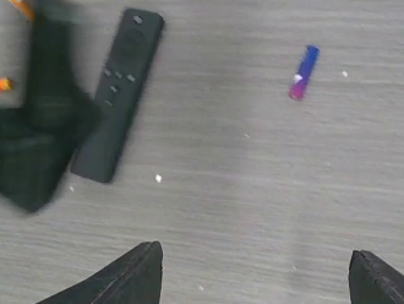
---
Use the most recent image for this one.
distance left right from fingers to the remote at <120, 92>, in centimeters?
11.7 cm to the left, roughly.

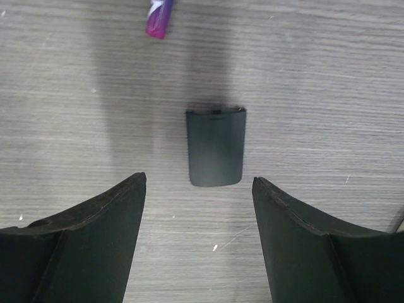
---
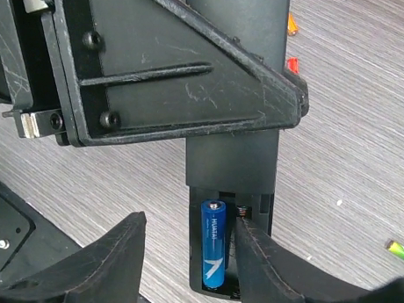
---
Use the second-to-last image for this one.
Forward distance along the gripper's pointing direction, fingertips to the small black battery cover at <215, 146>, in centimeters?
2.7 cm from the fingertips.

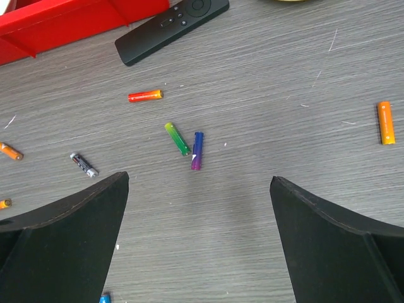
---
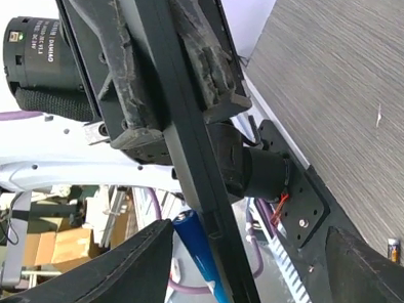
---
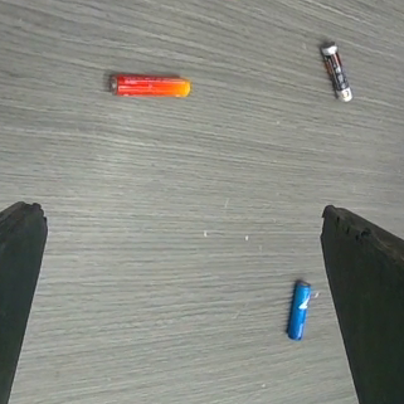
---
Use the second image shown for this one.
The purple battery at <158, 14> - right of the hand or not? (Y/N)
N

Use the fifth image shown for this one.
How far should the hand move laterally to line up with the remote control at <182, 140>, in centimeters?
Maybe 1.8 cm to the left.

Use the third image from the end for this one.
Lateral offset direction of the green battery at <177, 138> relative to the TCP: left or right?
Left for the green battery at <177, 138>.

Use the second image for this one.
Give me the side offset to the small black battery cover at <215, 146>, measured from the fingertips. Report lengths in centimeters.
Close to 1.1 cm to the right.

